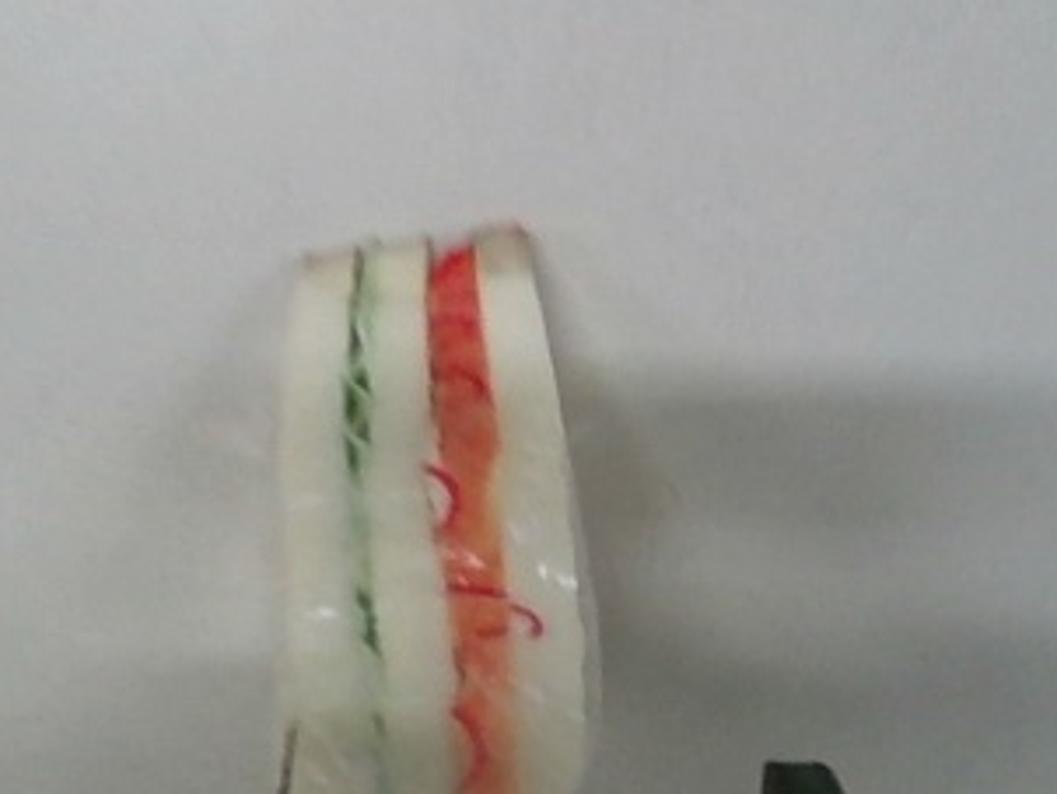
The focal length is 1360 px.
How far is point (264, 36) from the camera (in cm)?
27.0
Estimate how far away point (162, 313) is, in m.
0.278
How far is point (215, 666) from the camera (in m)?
0.290
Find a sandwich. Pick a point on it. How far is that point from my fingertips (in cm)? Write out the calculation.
Where the fingertips would meet: pixel (370, 781), depth ≈ 16.3 cm
Sandwich: pixel (435, 659), depth ≈ 22.1 cm
Forward = object depth - fingertip depth = 22.1 - 16.3 = 5.8 cm
Right of the fingertips ≈ 0.6 cm
Down from the fingertips ≈ -0.2 cm
Total distance = √(forward² + right² + down²) = √(5.8² + 0.6² + (-0.2)²) = 5.8 cm
